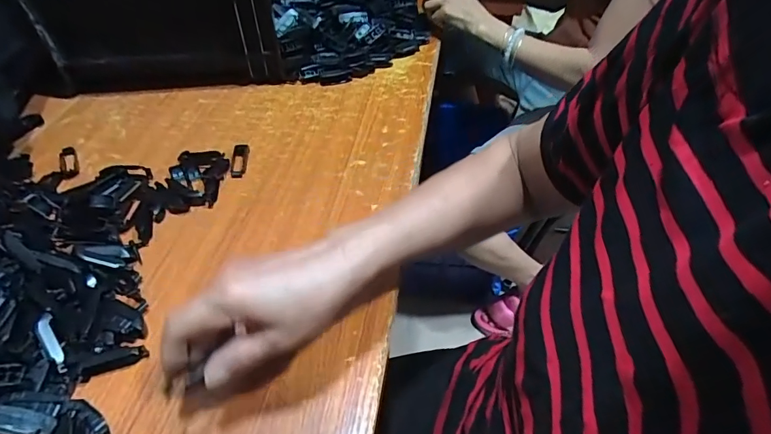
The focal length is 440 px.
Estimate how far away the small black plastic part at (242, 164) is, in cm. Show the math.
Opposite edges: (242, 144), (236, 178)
Actual size ≈ 4.3 cm
Size in pixels = √((242 - 236)² + (178 - 144)²) = 35 px
Depth = focal length · actual size / size in pixels = 440 · 4.3 / 35 = 54.1 cm
